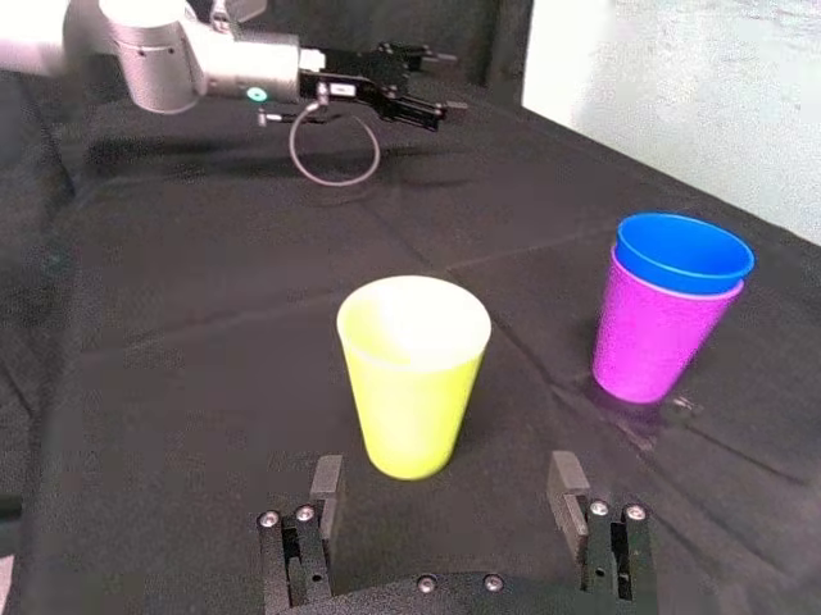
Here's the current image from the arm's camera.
Physically, the yellow-green cup at [414, 332] is about 3.6 inches in length.
Width-wise, the yellow-green cup at [414, 332] comes in at 2.1 inches.
In the depth comparison of the small white label at [338, 89] and the blue cup at [676, 253], the closer one is the blue cup.
